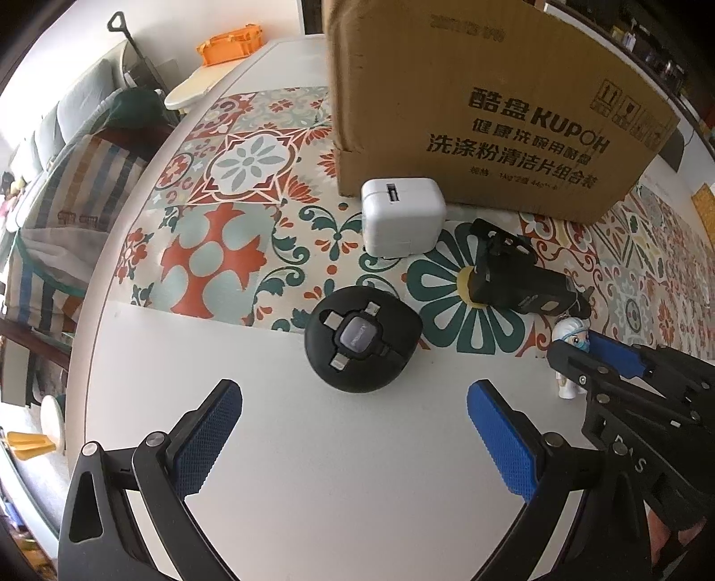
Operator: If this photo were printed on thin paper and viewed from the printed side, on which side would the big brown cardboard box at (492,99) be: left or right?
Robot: right
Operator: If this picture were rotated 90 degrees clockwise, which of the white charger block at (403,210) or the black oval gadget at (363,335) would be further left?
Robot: the black oval gadget
